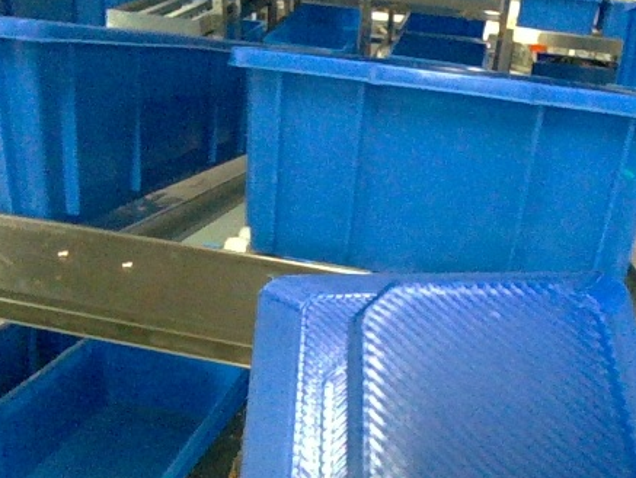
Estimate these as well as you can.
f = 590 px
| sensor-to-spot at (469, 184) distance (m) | 0.450 |
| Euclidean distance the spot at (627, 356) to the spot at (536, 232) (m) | 0.412 |
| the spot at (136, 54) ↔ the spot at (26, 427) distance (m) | 0.663 |
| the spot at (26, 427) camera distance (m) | 0.950 |
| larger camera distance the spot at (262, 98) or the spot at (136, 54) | spot at (136, 54) |
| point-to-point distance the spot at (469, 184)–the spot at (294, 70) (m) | 0.156 |
